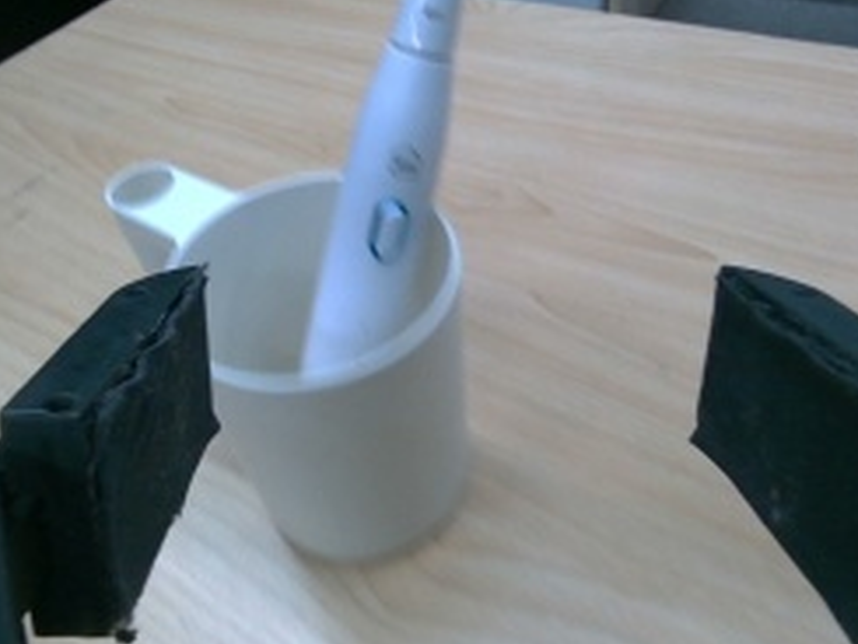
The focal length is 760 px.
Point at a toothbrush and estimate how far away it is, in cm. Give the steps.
Location: (383, 222)
Edge pixels: (366, 103), (447, 122)
Span in the image = √((447 - 366)² + (122 - 103)²) = 83 px
Physical span ≈ 1.9 cm
Distance from the camera = focal length · physical span / span in the image = 760 · 1.9 / 83 = 17.4 cm
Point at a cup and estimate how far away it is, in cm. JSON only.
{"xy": [348, 432], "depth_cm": 18.2}
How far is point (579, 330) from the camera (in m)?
0.290
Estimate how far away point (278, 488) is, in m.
0.206
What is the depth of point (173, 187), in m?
0.224
